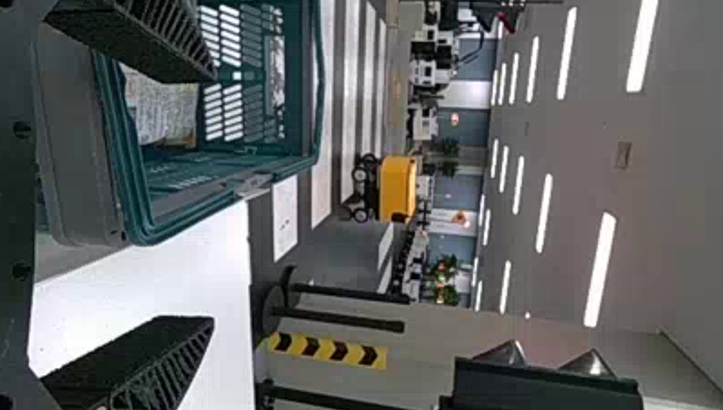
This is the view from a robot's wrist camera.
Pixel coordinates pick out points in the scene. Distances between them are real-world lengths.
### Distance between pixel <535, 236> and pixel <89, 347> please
They're about 691.3 centimeters apart.

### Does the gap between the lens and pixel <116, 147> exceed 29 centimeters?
No.

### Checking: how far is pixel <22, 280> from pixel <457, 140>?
About 1311.3 centimeters apart.

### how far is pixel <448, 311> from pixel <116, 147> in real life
I get 309.2 centimeters.

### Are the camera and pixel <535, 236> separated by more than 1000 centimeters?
No.

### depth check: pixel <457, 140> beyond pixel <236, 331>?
Yes.

